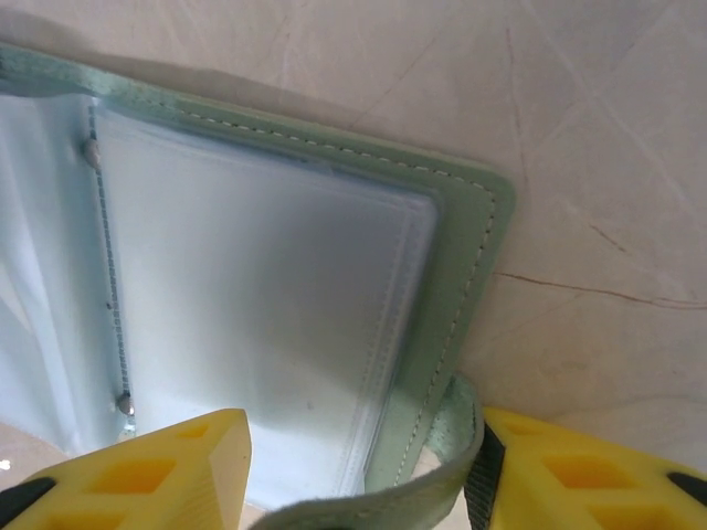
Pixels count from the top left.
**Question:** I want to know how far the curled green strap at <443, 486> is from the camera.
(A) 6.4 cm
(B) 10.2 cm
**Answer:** (A) 6.4 cm

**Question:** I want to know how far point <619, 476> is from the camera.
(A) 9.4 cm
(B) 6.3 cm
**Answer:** (B) 6.3 cm

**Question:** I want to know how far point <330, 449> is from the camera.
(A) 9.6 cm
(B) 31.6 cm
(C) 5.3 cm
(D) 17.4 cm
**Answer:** (A) 9.6 cm

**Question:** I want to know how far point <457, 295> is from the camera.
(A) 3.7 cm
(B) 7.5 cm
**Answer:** (B) 7.5 cm

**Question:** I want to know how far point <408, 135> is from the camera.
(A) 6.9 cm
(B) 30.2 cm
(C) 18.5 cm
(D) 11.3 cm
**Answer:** (A) 6.9 cm

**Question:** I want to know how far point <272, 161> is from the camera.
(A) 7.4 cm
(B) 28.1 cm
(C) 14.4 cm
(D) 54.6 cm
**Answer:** (A) 7.4 cm

